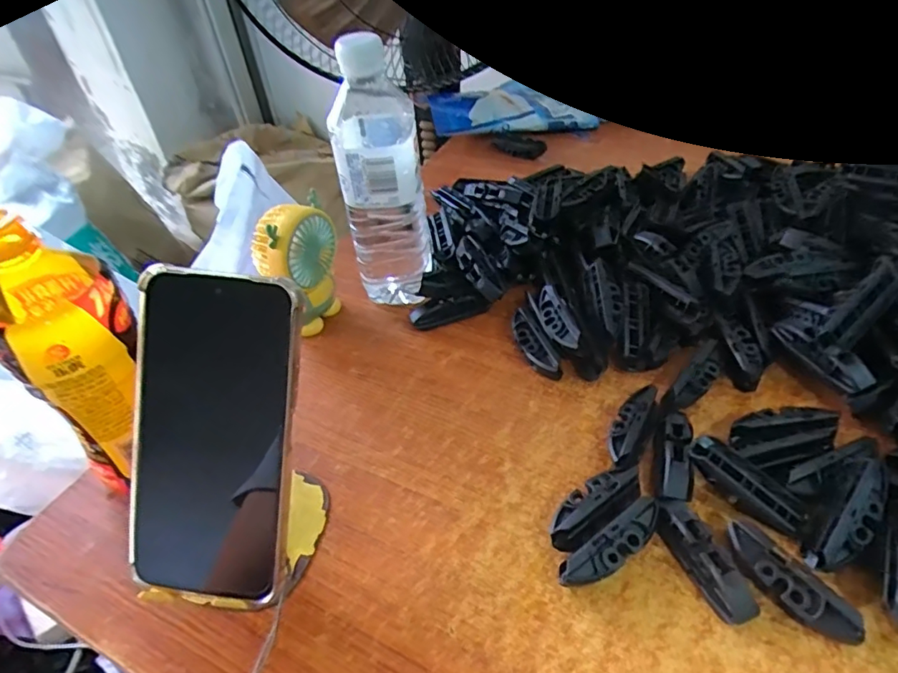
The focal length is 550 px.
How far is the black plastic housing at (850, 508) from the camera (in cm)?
29.7
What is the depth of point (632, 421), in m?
0.353
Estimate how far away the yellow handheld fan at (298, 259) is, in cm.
45.0
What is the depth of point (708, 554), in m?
0.290
